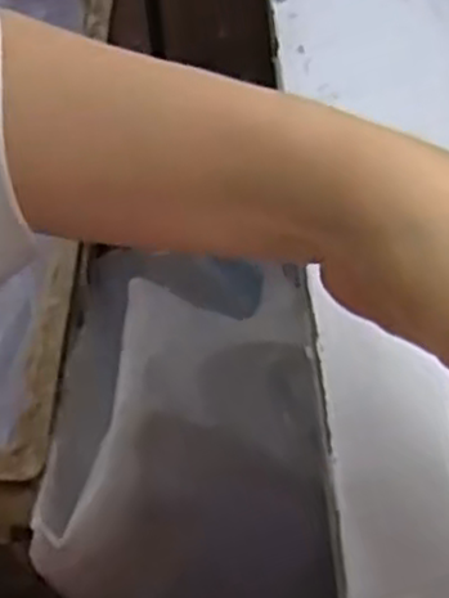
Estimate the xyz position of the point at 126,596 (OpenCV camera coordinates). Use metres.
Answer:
(-0.082, 0.251, 0.821)

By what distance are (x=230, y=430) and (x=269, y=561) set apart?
0.487 ft

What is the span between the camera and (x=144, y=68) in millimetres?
265

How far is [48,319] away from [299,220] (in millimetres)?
491

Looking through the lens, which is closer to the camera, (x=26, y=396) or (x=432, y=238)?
(x=432, y=238)

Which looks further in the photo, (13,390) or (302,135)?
(13,390)

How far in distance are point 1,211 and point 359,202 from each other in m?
0.12

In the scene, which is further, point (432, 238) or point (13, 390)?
point (13, 390)

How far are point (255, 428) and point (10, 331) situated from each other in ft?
0.69

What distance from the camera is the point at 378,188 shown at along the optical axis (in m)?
0.23

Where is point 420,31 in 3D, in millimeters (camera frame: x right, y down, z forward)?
(99, -136, 439)

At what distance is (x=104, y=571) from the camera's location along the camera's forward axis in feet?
2.63

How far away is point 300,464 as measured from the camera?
0.77 m

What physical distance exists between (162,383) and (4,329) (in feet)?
0.42

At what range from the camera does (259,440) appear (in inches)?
29.76

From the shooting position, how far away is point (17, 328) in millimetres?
702

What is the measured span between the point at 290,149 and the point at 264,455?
21.53 inches

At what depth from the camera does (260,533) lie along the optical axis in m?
0.81

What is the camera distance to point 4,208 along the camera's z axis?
0.29 meters

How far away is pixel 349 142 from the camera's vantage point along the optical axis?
23.9 cm

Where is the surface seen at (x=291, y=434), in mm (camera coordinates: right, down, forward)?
(55, 109, 754)
